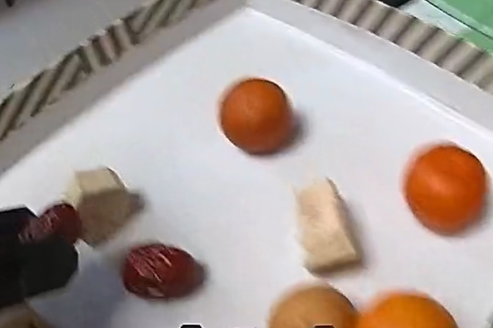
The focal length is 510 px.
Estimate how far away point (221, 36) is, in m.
0.282
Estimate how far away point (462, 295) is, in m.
0.168
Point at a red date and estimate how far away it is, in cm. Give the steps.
Location: (161, 273)
Endpoints: (122, 271), (201, 271)
Size in pixels = 201 − 122 = 79 px
Real size ≈ 2.9 cm
Depth = focal length × real size / size in pixels = 510 × 2.9 / 79 = 18.7 cm
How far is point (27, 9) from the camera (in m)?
2.462
